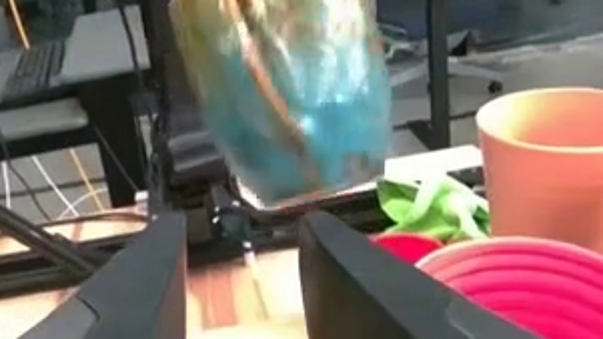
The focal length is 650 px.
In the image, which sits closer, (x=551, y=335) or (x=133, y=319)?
(x=133, y=319)

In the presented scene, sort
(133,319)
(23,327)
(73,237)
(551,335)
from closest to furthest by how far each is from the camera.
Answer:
(133,319), (551,335), (23,327), (73,237)

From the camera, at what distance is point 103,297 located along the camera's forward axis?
0.07 meters

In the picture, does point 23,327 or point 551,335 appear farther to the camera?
point 23,327

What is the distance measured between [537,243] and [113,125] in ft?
3.22

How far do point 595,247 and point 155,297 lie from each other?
12.14 inches

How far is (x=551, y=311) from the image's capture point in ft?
0.95

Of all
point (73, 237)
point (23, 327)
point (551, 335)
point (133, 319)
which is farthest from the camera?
point (73, 237)

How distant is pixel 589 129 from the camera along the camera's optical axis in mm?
385

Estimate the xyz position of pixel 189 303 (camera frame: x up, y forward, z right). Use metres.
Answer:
(-0.144, 0.696, -0.122)

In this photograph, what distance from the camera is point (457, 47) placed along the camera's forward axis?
12.507 ft

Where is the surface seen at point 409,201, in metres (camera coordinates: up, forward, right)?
(-0.036, 0.786, 0.120)

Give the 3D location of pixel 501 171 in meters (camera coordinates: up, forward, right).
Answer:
(0.000, 0.356, 0.100)

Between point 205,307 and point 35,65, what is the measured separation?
1.01 meters

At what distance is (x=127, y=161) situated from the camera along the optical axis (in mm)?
1175

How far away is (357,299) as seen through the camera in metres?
0.08

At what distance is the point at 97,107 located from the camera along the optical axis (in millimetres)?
1141

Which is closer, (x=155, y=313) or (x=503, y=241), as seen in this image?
(x=155, y=313)

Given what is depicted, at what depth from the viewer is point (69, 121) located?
1.15m

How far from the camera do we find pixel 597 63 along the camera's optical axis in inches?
147.89

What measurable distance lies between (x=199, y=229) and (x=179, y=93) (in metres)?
0.18

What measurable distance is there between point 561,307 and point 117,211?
71.4 cm
